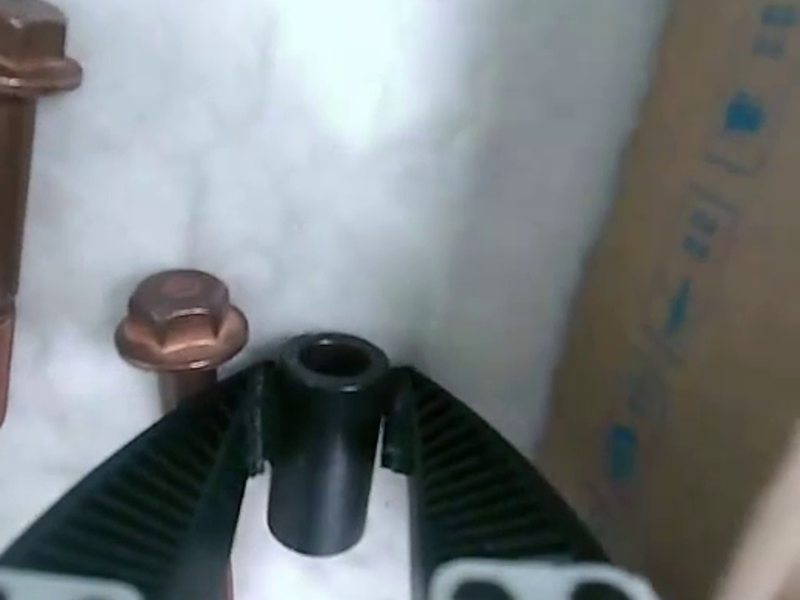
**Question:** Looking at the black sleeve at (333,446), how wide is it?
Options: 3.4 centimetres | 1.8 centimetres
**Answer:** 1.8 centimetres

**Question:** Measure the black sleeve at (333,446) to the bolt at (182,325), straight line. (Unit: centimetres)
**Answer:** 3.0 centimetres.

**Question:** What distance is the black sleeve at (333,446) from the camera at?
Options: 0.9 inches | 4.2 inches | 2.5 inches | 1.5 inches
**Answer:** 4.2 inches

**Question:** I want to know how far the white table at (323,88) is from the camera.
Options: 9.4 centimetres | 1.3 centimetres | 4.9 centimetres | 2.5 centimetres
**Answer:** 9.4 centimetres

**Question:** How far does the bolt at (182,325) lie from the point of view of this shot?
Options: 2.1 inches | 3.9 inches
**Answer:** 3.9 inches

